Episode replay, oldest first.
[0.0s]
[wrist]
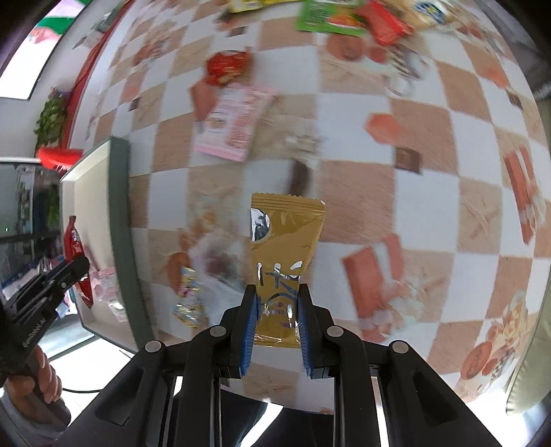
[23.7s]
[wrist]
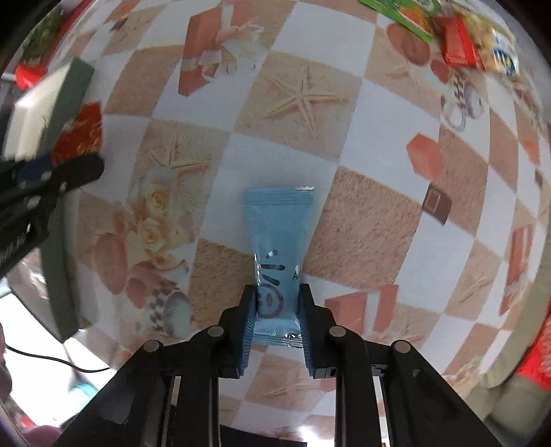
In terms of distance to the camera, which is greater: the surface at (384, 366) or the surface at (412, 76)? surface at (412, 76)
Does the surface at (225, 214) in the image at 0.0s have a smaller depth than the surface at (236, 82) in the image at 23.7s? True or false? false
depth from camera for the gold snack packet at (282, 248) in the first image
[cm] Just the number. 9.8
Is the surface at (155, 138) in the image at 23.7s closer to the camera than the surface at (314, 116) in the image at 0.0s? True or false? true
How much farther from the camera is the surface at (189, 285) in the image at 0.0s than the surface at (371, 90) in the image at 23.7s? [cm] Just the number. 8.9
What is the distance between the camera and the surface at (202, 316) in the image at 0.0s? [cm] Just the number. 19.9
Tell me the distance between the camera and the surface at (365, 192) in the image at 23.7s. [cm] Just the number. 12.3
